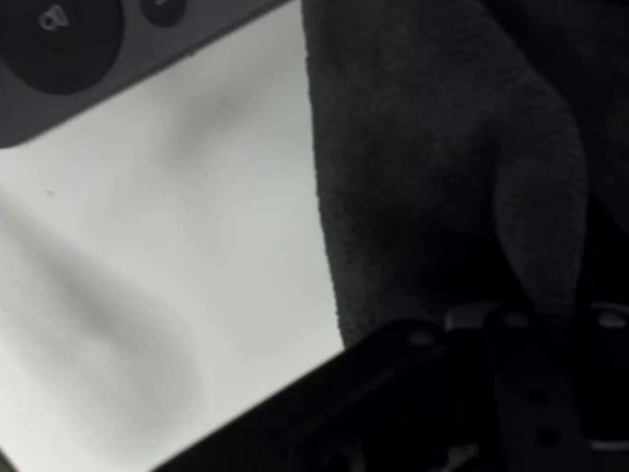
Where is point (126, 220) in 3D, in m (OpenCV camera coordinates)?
(-0.053, -0.004, 0.201)

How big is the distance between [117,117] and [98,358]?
72 millimetres

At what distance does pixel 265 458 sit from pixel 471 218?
8.3cm

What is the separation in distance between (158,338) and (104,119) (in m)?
0.06

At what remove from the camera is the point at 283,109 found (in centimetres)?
18.3

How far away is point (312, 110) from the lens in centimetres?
16.9

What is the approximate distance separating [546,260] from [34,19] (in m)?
0.15

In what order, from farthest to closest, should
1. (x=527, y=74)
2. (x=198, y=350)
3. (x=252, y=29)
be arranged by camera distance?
(x=198, y=350), (x=252, y=29), (x=527, y=74)

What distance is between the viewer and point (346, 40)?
159 millimetres

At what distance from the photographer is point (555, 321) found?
0.13m

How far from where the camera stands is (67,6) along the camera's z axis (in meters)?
0.19

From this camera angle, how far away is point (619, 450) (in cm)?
9.3

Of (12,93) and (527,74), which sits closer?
(527,74)

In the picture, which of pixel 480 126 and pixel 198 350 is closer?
pixel 480 126

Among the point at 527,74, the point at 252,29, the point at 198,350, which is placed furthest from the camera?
the point at 198,350

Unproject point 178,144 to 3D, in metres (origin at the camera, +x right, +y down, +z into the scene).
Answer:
(-0.037, -0.025, 0.192)

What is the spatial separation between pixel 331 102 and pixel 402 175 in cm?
2.5

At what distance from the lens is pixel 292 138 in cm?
18.3

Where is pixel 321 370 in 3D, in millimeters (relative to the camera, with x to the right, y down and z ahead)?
(1, 22, 112)

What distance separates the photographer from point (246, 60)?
18.3cm

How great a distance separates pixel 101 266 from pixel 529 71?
5.18 inches

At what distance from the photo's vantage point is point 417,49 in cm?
15.3

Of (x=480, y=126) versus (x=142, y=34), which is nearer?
(x=480, y=126)
